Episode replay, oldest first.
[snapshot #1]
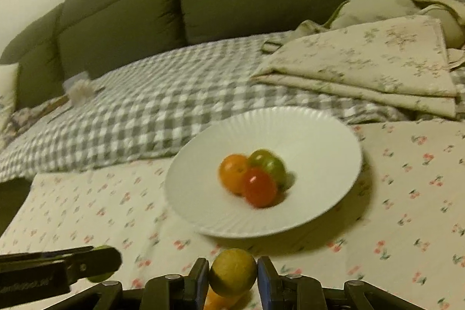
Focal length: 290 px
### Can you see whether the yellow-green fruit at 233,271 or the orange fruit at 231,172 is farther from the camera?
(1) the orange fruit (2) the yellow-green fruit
1

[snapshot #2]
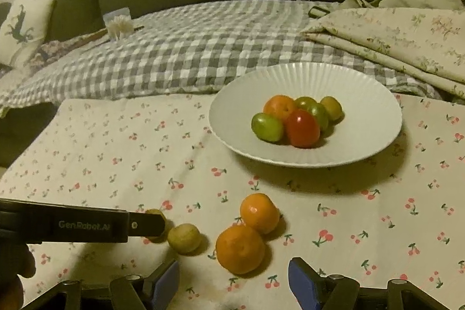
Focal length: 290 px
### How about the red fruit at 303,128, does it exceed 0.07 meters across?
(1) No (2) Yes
1

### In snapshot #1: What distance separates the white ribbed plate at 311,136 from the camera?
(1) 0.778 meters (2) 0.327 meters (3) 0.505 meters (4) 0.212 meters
2

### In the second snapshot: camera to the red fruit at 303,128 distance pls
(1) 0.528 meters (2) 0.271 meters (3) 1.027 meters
2

